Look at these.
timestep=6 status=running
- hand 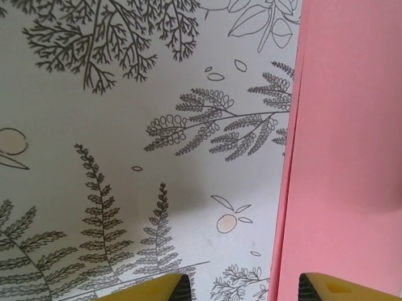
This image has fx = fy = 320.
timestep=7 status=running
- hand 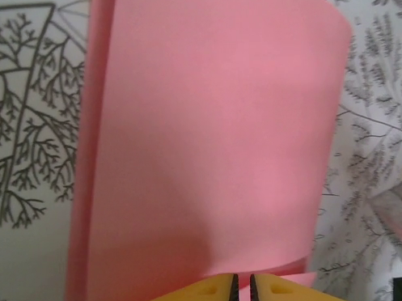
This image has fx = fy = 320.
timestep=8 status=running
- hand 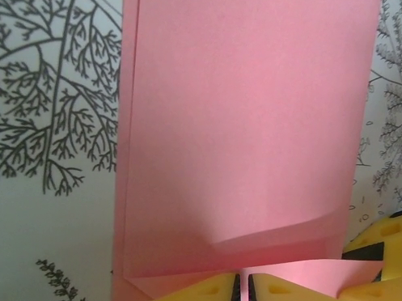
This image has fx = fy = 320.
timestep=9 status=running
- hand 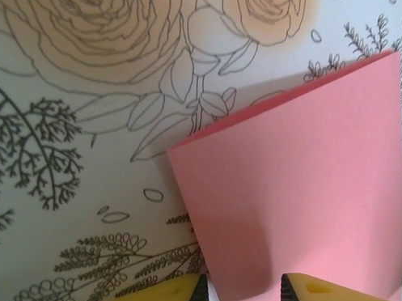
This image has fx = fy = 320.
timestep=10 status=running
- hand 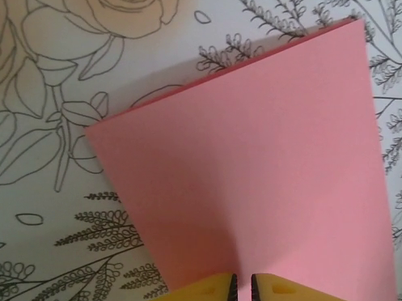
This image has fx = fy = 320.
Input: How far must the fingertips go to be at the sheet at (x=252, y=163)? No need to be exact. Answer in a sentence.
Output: Distance is 4 cm.
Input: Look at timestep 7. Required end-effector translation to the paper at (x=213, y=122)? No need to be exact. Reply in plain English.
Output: To get to the paper at (x=213, y=122): 1 cm left, 4 cm up and 2 cm forward.
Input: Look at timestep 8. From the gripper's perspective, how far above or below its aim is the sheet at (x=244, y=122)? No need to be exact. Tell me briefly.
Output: Estimate: 4 cm up.
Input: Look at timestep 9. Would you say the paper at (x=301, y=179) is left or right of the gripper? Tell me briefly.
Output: Looks like right.
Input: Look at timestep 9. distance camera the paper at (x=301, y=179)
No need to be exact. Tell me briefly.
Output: Somewhere near 10 cm.
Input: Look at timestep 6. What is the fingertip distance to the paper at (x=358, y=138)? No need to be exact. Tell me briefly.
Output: roughly 9 cm
